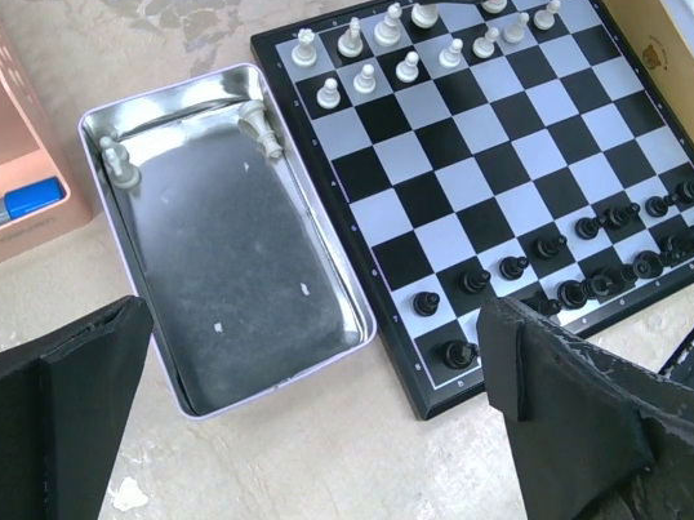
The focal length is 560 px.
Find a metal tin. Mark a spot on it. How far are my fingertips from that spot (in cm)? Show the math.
Where the fingertips would meet: pixel (320, 309), depth ~ 14.8 cm
Metal tin: pixel (237, 265), depth ~ 35.5 cm
Ahead = object depth - fingertip depth = 35.5 - 14.8 = 20.7 cm
Right of the fingertips ~ -6.4 cm
Down from the fingertips ~ 0.7 cm
Straight-line distance = sqrt(ahead**2 + right**2 + down**2) = sqrt(20.7**2 + (-6.4)**2 + 0.7**2) = 21.7 cm
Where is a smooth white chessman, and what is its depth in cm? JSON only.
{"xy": [351, 45], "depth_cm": 38.9}
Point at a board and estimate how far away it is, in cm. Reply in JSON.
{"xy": [465, 159], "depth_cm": 38.6}
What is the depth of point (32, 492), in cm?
9.2
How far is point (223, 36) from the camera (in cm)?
40.9
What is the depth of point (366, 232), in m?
0.360
